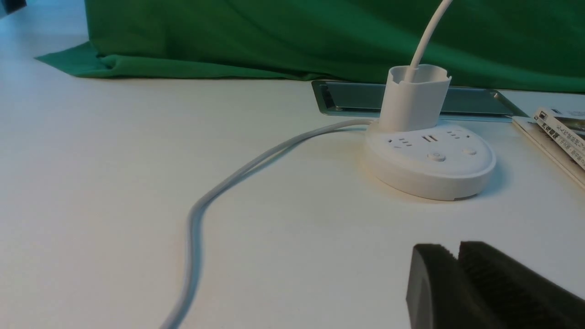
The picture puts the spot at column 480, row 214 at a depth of 0.391 m.
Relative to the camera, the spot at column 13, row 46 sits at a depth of 0.666 m.
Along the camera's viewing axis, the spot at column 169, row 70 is 0.599 m out.
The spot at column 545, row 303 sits 0.088 m from the camera.
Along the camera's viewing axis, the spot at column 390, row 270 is 0.322 m out.
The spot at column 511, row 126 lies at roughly 0.553 m from the camera.
